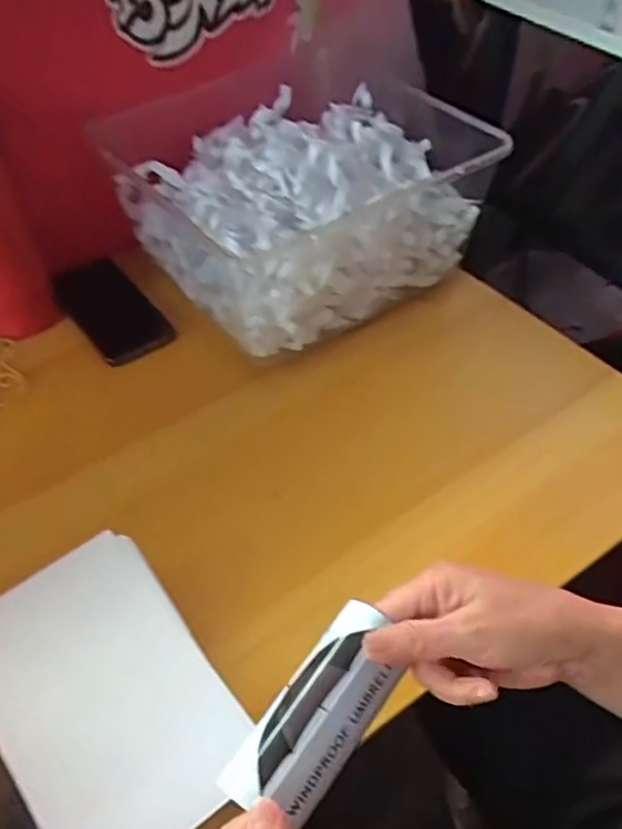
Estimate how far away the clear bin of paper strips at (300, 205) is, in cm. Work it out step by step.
Endpoints: (178, 289), (510, 135)
Real span ≈ 36.4 cm
Apparent span = √((510 − 178)² + (289 − 135)²) = 366 px
Focal length ≈ 640 px
Depth = focal length × real span ÷ apparent span = 640 × 36.4 ÷ 366 = 63.7 cm
